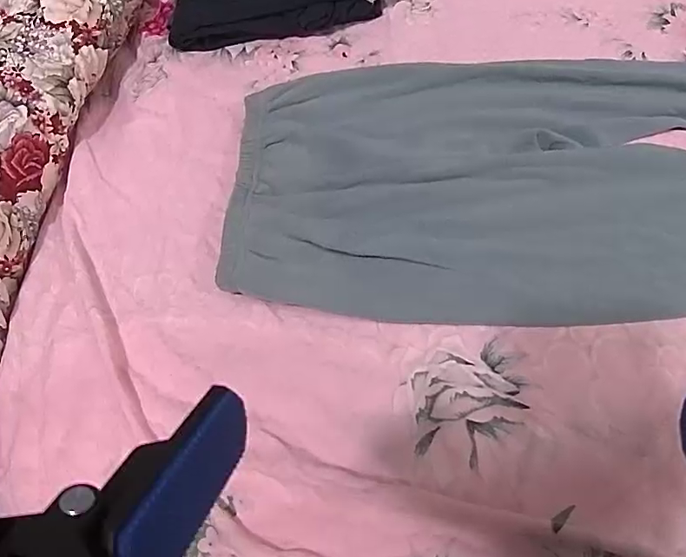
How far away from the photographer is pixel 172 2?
24.52 inches

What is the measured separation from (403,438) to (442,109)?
284mm

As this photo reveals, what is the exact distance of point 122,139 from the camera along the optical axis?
51.2 cm

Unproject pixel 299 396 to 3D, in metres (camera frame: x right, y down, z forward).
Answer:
(-0.030, 0.076, 0.341)

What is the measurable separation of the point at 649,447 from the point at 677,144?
27.0 centimetres

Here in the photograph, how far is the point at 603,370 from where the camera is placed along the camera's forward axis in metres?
0.304

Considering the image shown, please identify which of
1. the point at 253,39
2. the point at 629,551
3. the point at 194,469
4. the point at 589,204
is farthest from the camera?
the point at 253,39

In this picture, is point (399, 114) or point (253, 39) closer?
point (399, 114)

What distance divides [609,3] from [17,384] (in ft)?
2.307

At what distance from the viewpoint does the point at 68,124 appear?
0.503 m

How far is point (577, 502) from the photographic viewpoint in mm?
263

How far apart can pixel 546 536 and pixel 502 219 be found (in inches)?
8.90

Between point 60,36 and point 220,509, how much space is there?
19.16 inches

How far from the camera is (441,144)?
1.404 ft

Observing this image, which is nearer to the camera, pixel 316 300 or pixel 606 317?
pixel 606 317

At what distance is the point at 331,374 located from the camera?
345 mm

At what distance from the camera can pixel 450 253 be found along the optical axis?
372 millimetres

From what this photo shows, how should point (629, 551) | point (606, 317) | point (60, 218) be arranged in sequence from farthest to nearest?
1. point (60, 218)
2. point (606, 317)
3. point (629, 551)

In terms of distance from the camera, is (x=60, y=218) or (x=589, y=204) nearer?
(x=589, y=204)

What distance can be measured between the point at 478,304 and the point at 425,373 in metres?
0.060

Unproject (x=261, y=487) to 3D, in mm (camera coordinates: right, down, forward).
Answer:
(-54, 128, 311)

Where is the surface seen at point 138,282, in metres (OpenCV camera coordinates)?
(-0.169, 0.005, 0.419)

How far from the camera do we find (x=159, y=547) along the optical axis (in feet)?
0.263
